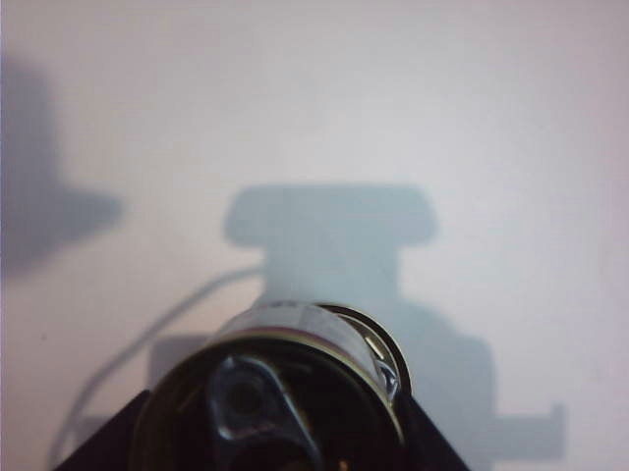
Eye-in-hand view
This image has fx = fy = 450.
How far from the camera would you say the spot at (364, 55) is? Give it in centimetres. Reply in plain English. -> It's 19.3 cm away.
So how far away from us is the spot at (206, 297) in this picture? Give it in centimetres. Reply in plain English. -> It's about 17.8 cm away.
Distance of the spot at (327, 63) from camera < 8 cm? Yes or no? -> No
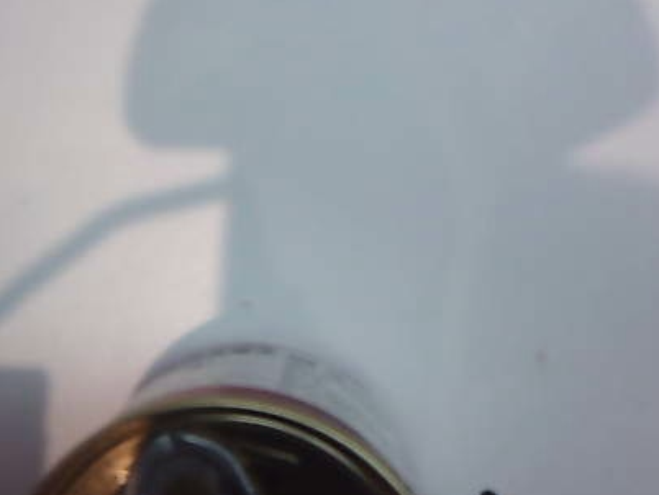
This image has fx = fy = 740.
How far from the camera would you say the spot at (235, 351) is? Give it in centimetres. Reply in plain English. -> It's 12.0 cm away.
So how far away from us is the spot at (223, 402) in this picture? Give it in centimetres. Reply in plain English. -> It's about 8.6 cm away.
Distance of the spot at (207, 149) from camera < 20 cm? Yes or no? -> Yes
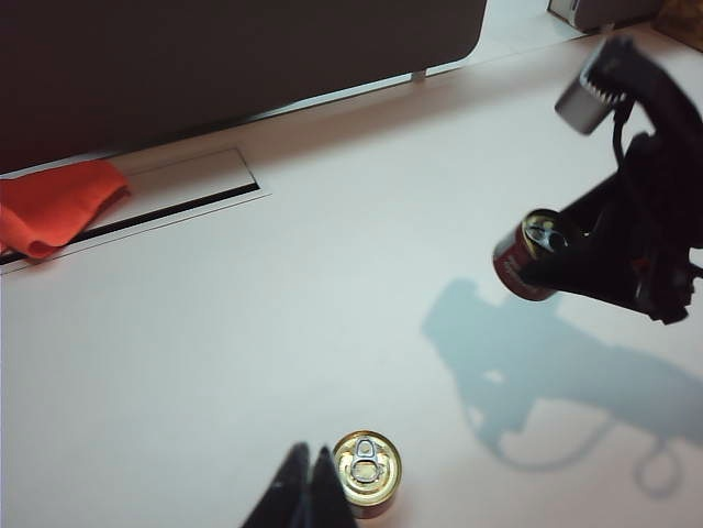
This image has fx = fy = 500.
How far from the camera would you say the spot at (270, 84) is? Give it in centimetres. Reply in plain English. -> It's 66.7 cm away.
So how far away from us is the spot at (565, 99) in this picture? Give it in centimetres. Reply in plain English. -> It's about 27.8 cm away.
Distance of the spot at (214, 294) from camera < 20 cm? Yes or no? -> No
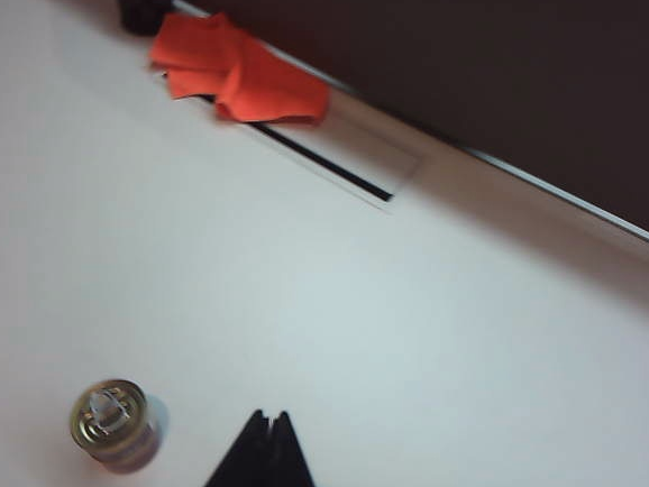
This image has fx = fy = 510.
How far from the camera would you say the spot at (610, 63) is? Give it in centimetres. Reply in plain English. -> It's 48.1 cm away.
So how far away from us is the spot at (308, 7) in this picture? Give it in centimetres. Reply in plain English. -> It's about 64.5 cm away.
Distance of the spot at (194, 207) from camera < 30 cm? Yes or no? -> No
